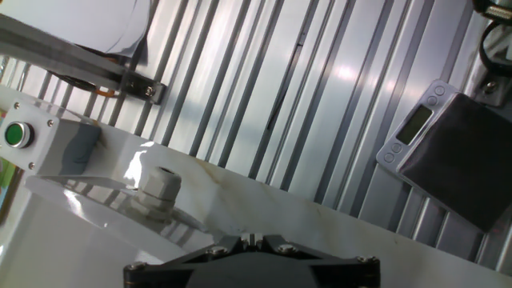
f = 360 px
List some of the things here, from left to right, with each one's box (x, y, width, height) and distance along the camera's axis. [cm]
1. metal bracket: [0, 14, 166, 91], 30.1 cm
2. white paper sheet: [0, 0, 150, 57], 47.9 cm
3. digital pocket scale: [377, 81, 135, 151], 36.2 cm

